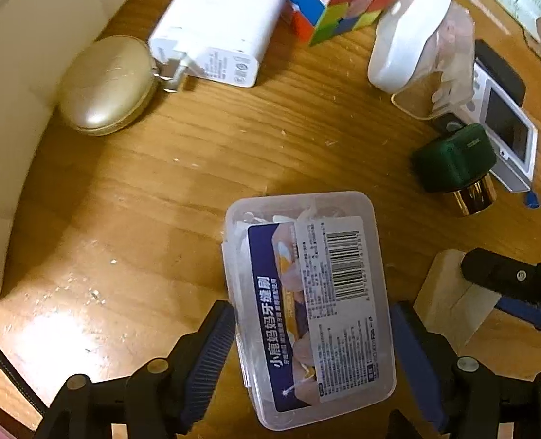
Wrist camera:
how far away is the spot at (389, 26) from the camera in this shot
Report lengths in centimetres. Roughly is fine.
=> Judging by eye, the spot at (389, 26) is 13 centimetres from the camera.
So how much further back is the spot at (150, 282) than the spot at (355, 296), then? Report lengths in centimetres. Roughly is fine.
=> The depth of the spot at (150, 282) minus the depth of the spot at (355, 296) comes out to 3 centimetres.
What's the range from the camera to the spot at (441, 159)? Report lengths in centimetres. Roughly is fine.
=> From the viewpoint of this photo, the spot at (441, 159) is 13 centimetres away.
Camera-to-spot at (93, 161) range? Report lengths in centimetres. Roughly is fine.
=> The camera sees the spot at (93, 161) at a depth of 13 centimetres.
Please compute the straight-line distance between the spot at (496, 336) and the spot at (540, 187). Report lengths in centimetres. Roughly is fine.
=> The actual distance between the spot at (496, 336) and the spot at (540, 187) is close to 14 centimetres.
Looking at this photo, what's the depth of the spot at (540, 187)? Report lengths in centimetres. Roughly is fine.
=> From the lens, the spot at (540, 187) is about 18 centimetres away.
